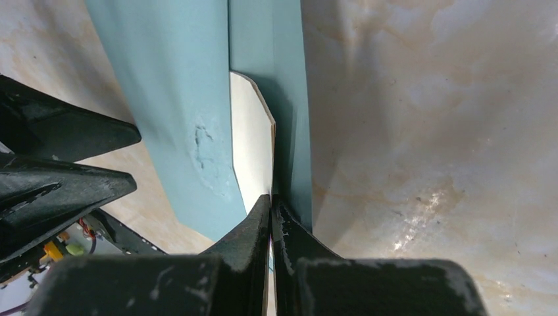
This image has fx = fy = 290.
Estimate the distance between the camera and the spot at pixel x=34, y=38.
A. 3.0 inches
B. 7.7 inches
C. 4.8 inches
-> B
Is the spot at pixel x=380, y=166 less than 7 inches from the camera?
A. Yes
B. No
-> A
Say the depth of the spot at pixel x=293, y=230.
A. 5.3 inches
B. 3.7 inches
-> B
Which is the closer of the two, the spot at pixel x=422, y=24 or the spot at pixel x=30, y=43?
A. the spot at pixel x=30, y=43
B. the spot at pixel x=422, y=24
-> B
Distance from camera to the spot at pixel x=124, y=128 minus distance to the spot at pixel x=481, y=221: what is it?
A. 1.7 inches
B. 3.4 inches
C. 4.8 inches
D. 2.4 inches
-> B
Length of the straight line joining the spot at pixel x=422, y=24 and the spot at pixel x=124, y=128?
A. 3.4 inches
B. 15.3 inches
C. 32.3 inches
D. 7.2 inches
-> D
